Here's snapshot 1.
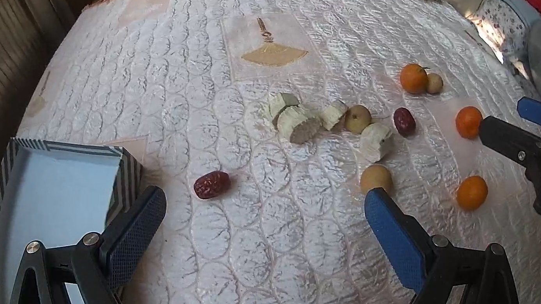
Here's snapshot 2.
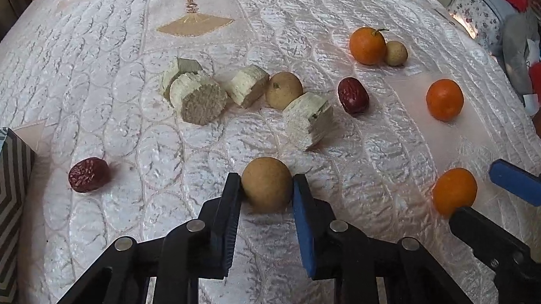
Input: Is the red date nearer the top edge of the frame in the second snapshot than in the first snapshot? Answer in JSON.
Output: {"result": "yes"}
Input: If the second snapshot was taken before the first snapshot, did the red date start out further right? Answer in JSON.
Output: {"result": "yes"}
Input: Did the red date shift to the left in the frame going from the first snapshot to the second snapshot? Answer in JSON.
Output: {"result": "no"}
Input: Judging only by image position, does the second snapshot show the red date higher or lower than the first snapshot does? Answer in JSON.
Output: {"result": "higher"}
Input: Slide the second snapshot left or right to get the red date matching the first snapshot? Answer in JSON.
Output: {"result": "left"}
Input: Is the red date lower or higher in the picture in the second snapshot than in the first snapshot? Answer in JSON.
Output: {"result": "higher"}
